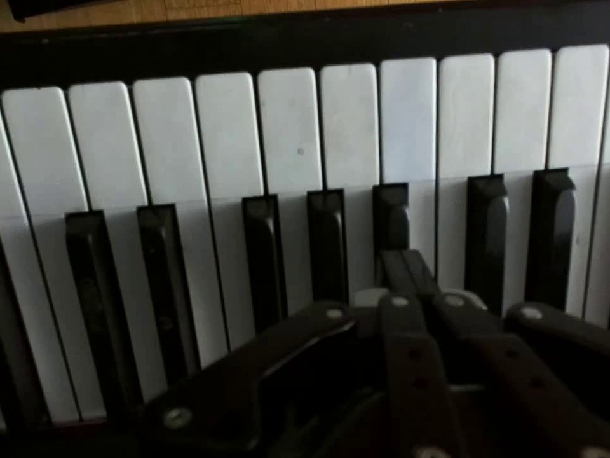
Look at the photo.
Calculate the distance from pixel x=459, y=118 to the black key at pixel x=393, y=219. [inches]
1.9

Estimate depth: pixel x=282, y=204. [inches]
7.6

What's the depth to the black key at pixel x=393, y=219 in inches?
7.5

